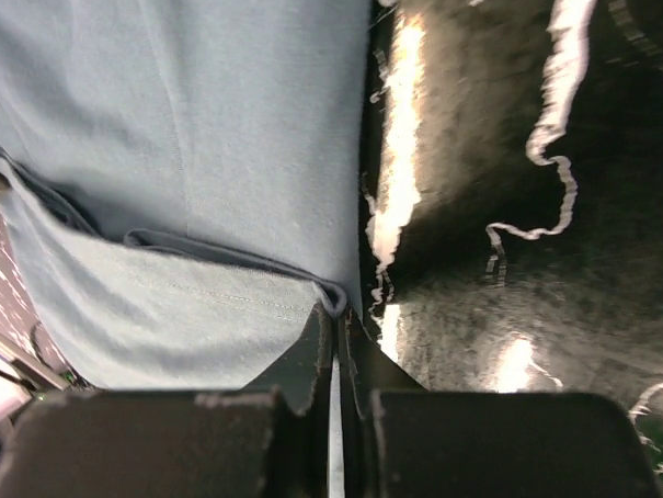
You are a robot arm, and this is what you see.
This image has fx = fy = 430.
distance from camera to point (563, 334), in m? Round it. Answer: The depth is 0.11 m.
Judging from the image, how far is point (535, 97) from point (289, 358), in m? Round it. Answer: Approximately 0.08 m.
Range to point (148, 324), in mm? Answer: 220 mm.
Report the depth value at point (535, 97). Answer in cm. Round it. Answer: About 9 cm.
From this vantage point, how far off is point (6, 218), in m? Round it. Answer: The camera is 0.28 m from point (6, 218).
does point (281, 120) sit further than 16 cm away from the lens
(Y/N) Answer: N
